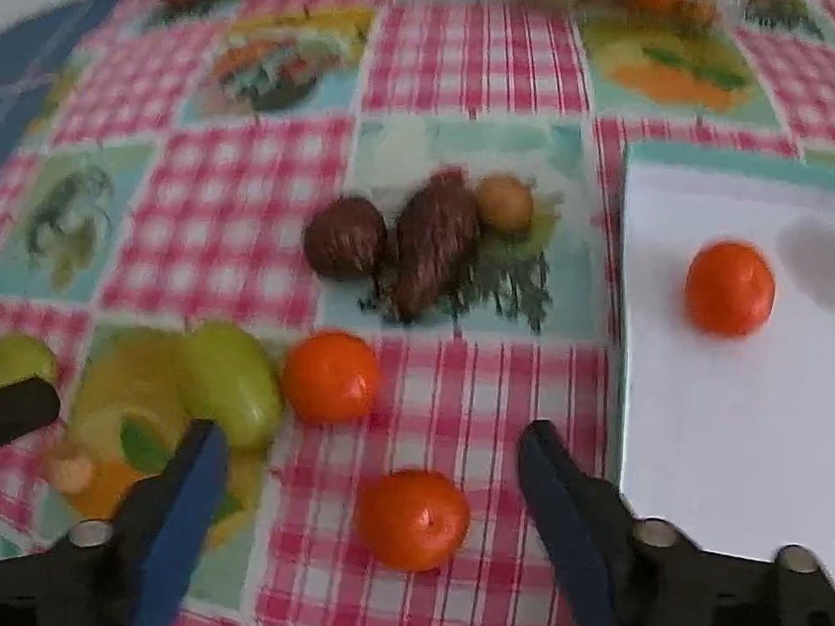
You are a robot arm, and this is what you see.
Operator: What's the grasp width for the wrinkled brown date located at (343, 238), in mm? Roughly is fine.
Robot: 35
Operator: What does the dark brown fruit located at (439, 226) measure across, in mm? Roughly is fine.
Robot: 30
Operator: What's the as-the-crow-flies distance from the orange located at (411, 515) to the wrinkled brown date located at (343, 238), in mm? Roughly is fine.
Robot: 111
